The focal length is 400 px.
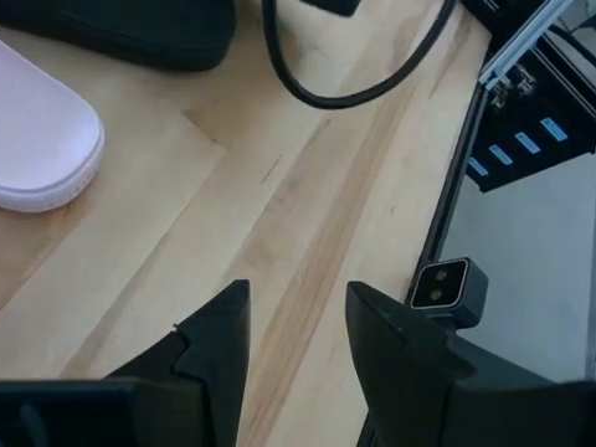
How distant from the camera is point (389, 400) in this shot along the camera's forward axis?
0.268ft

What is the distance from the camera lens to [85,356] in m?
0.23

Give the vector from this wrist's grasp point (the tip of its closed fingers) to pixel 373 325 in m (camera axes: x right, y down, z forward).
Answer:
(0.015, 0.001, -0.024)

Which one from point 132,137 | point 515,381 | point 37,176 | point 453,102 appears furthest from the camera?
point 453,102

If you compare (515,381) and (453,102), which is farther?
(453,102)

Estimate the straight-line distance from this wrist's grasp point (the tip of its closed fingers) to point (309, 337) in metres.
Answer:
0.23

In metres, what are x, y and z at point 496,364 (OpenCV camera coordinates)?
(0.031, 0.022, 0.065)

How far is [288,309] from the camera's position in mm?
325

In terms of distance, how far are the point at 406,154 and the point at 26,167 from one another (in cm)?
32.2

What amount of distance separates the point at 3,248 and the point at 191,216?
123mm

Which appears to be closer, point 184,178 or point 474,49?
point 184,178

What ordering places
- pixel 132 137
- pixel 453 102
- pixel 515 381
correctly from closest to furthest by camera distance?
pixel 515 381, pixel 132 137, pixel 453 102

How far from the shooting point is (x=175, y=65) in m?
0.31

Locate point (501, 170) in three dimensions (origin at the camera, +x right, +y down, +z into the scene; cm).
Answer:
(33.3, -8.7, 69.3)

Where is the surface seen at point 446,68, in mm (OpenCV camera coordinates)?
(166, -175, 471)

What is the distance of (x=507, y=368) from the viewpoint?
0.06m

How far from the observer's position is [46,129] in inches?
8.49

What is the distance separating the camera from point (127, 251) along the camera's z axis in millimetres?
261

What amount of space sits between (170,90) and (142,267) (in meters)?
0.15

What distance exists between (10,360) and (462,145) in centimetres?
43.7

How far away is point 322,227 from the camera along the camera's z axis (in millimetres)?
351

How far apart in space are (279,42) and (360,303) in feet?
1.04

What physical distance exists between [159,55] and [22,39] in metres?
0.09

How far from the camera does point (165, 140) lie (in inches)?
11.91

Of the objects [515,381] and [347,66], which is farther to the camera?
[347,66]

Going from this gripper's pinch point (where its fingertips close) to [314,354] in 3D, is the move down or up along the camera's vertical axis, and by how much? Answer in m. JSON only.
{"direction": "down", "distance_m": 0.086}

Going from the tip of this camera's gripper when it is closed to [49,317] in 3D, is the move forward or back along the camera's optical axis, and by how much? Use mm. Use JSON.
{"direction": "forward", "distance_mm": 113}
